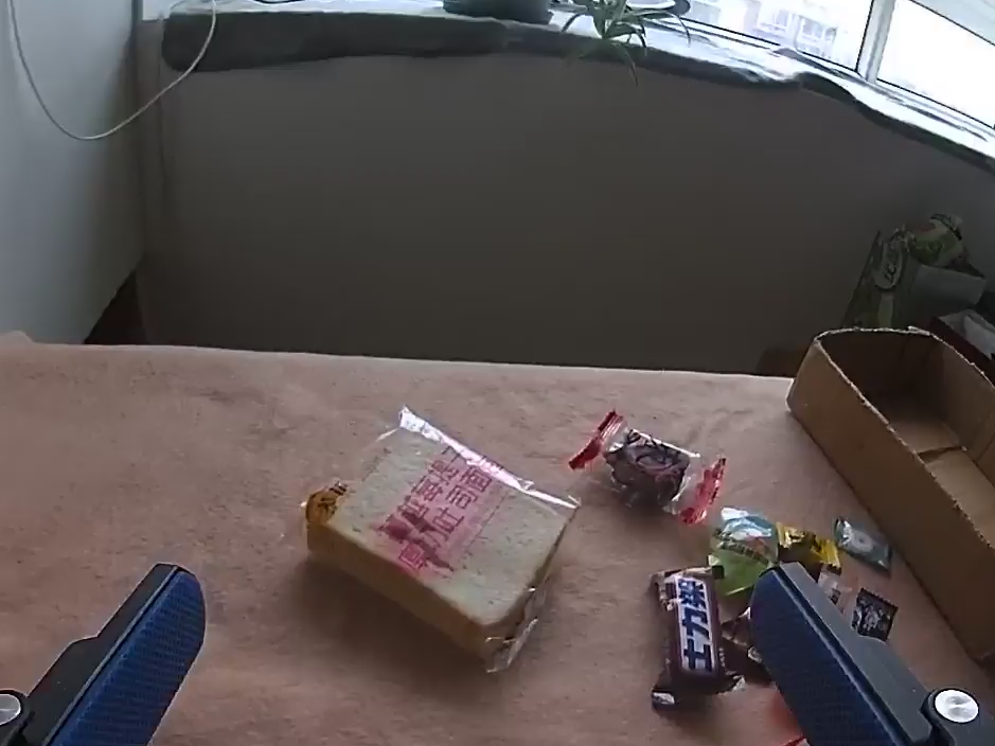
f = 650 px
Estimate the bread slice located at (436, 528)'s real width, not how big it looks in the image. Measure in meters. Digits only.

0.104

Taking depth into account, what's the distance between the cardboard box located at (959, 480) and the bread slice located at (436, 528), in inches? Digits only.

16.2

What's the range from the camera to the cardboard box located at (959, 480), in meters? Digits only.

0.405

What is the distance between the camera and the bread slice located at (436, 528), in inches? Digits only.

11.5

